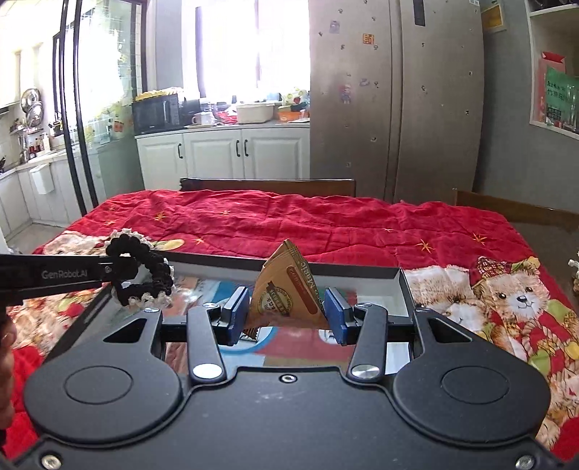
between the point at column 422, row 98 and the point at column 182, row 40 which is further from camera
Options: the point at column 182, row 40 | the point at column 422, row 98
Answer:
the point at column 182, row 40
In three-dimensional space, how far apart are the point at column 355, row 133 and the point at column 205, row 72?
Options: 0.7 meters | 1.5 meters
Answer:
1.5 meters
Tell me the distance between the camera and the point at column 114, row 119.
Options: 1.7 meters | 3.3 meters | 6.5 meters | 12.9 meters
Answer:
1.7 meters
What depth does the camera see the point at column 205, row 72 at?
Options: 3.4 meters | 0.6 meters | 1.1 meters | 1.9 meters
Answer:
1.9 meters
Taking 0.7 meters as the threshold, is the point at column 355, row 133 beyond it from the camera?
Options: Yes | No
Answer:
Yes
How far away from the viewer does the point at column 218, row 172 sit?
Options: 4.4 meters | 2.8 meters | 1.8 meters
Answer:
1.8 meters
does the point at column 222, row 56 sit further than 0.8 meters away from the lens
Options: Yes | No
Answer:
Yes
